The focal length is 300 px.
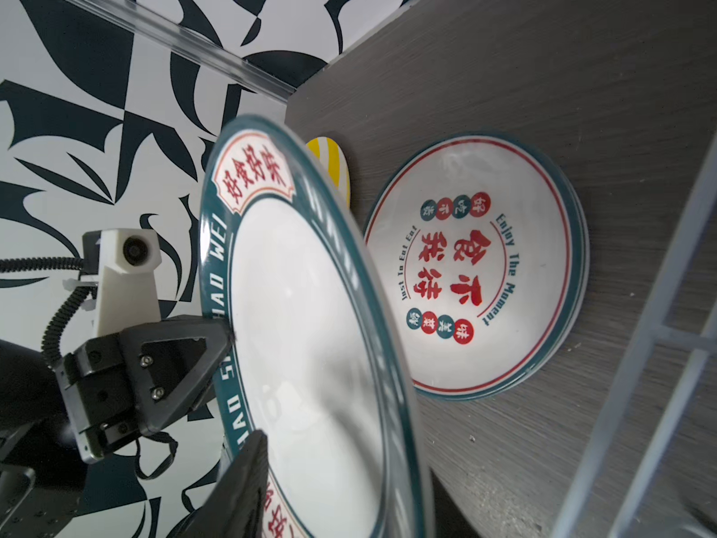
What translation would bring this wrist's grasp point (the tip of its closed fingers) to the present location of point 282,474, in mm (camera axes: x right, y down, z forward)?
(-17, 0, -15)

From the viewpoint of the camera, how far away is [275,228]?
120mm

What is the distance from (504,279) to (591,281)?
1.95 inches

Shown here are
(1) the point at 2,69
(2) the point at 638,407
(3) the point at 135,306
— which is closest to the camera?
(2) the point at 638,407

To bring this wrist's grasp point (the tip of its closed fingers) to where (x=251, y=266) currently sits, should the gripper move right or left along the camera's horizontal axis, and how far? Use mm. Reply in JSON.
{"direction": "left", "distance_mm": 52}

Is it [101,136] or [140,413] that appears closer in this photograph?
[140,413]

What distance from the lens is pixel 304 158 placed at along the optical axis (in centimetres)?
7.4

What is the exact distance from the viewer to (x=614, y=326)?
0.20 meters

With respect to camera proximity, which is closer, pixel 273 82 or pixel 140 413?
pixel 140 413

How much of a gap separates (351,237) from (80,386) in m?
0.21

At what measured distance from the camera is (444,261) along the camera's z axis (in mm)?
273

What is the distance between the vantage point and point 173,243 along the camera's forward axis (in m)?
0.61

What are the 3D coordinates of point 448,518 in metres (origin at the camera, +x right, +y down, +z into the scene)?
(0.020, 0.053, 0.070)

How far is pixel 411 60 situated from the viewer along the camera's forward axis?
366 mm

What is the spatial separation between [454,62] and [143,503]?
0.96 m

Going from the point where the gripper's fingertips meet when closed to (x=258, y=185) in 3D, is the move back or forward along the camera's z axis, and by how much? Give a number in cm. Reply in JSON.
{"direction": "forward", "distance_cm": 2.0}

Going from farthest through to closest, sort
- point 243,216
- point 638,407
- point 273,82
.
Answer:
point 273,82 → point 638,407 → point 243,216

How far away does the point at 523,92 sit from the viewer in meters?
0.26

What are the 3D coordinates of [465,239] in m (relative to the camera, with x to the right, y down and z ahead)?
(0.088, -0.023, 0.262)

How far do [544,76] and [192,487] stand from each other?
955mm

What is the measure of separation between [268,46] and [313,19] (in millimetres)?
126

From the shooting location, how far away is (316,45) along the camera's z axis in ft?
1.75

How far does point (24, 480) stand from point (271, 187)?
0.965 ft

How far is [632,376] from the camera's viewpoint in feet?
0.61

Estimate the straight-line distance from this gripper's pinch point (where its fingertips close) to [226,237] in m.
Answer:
0.12

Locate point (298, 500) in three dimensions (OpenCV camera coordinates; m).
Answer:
(-0.029, 0.103, 0.141)

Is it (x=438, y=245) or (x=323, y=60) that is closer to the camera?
(x=438, y=245)
